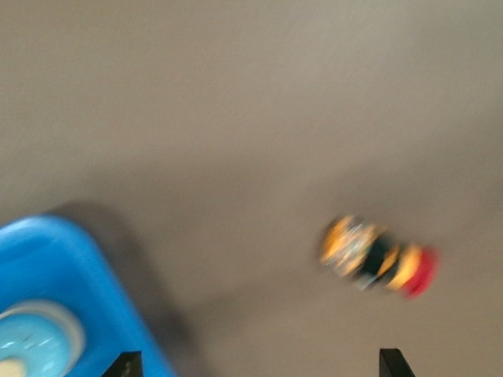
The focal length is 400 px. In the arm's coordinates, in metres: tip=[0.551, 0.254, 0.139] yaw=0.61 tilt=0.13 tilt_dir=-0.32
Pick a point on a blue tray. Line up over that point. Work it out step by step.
Blue tray: pixel (40, 256)
Going straight down, the gripper lands at: (256, 246)
Gap right in the picture ≈ -0.155 m
Gap up in the picture ≈ 0.001 m
Picture right, in the arm's axes = (cos(yaw), sin(yaw)) = (cos(0.61), sin(0.61)) = (0.820, 0.573)
Picture up, in the arm's axes = (-sin(yaw), cos(yaw)) = (-0.573, 0.820)
Move = gap right · picture right + gap up · picture up = -0.155 · (0.820, 0.573) + 0.001 · (-0.573, 0.820) = (-0.128, -0.088) m
Goal = tip + move = (0.551, 0.254) + (-0.128, -0.088) = (0.423, 0.166) m
Distance to move = √((-0.128)² + (-0.088)²) = 0.155 m
Lined up before moving (within 0.02 m)? 0.155 ≥ 0.02, so no
